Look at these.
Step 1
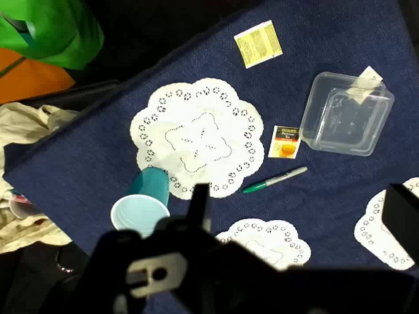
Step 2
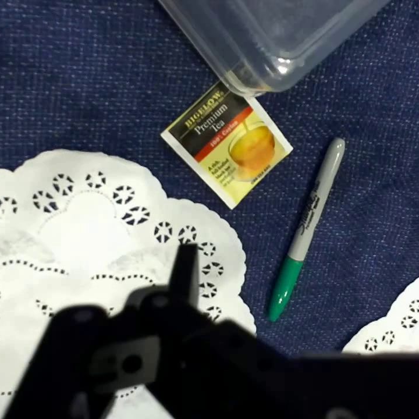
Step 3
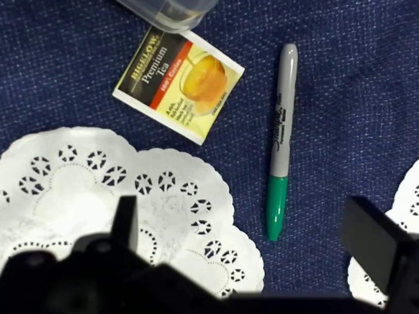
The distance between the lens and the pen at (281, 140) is 242 mm.
